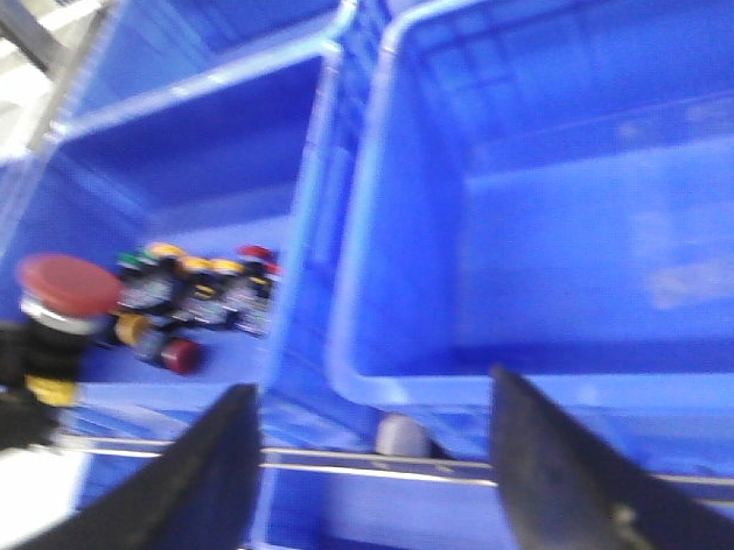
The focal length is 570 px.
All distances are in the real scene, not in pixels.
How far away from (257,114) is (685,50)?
38.7 centimetres

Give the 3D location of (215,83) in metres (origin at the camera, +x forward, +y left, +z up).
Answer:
(0.557, 0.148, 0.187)

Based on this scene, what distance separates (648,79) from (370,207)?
0.266 m

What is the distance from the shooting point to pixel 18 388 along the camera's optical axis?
0.242 meters

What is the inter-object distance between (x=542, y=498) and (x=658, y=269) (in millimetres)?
376

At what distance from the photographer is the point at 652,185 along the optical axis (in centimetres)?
45.6

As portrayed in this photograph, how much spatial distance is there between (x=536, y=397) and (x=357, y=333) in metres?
0.243

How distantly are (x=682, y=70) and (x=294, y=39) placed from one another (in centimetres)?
55.8

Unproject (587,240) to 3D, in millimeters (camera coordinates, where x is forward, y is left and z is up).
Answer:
(464, -179, 28)

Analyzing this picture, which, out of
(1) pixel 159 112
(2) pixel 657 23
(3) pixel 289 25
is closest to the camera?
(2) pixel 657 23

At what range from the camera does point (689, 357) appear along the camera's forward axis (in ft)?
1.284

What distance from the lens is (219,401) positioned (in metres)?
0.107

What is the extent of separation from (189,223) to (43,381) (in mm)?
520

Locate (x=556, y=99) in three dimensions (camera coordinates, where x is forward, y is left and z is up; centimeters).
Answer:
(49.6, -16.4, 15.3)

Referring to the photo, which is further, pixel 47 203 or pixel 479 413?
pixel 47 203

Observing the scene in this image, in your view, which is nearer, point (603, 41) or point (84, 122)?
point (603, 41)

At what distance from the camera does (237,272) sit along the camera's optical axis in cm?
58.6

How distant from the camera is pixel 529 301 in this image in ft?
1.534

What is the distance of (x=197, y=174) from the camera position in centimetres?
69.2

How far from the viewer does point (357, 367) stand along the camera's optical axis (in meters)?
0.336

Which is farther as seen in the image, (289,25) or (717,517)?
(289,25)

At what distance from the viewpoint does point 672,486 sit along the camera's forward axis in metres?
0.074

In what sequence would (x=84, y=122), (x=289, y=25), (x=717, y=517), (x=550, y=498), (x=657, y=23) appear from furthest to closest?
1. (x=289, y=25)
2. (x=84, y=122)
3. (x=657, y=23)
4. (x=550, y=498)
5. (x=717, y=517)
